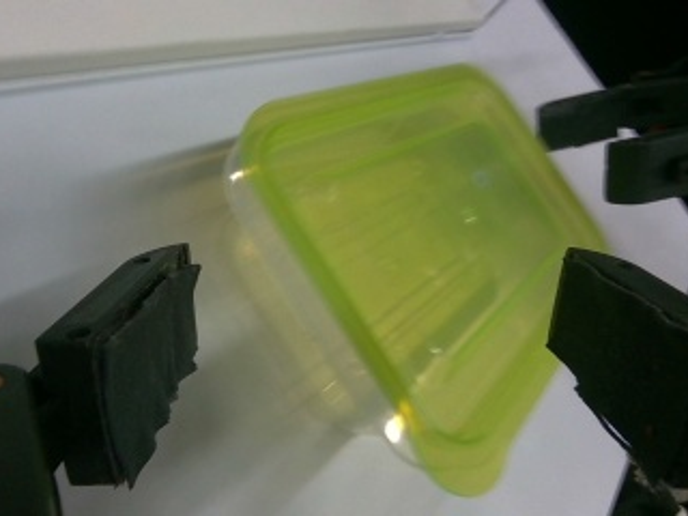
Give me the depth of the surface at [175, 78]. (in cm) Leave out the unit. 17.6
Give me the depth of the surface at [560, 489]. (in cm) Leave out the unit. 20.2
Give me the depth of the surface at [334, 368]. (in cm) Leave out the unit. 16.0
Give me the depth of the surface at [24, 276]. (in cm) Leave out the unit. 12.2
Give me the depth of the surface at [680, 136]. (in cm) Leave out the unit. 16.1
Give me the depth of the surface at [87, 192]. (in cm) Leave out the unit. 14.0
